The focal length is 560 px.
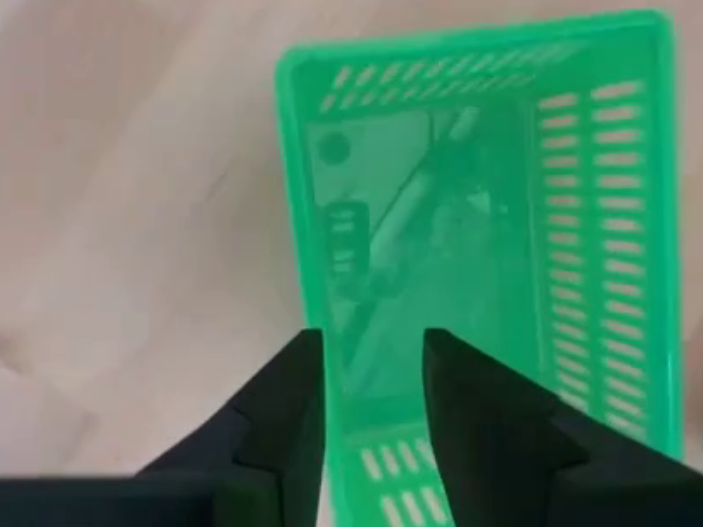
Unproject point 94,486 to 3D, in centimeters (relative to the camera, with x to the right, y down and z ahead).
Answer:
(-1.6, 1.4, 3.4)

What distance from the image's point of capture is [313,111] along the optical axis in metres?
0.184

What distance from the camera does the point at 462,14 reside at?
20.5cm

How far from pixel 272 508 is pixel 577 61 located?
6.93 inches

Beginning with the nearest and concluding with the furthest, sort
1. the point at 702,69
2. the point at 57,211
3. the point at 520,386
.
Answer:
the point at 520,386 < the point at 57,211 < the point at 702,69

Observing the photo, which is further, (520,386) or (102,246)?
(102,246)

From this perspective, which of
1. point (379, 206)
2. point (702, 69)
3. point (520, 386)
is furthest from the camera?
point (702, 69)

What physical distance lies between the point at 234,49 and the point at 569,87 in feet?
0.377

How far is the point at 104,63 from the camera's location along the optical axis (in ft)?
0.582

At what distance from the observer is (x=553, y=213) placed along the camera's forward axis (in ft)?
0.705

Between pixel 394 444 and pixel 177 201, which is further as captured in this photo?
pixel 394 444

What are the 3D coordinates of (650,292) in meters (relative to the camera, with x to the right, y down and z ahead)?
(0.097, 0.009, 0.189)

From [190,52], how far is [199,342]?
101 millimetres

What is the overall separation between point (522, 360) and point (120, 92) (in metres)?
0.180

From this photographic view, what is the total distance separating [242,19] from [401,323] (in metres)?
0.122

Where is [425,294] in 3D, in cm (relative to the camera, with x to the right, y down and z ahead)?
(2.8, 1.2, 21.4)

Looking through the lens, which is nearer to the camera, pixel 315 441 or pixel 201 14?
pixel 315 441

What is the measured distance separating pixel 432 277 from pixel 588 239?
5.6 cm

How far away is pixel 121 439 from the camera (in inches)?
7.76

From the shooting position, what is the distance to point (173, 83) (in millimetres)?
184

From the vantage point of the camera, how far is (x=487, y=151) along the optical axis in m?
0.211

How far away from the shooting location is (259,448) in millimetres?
62

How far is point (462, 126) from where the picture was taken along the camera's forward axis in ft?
0.681
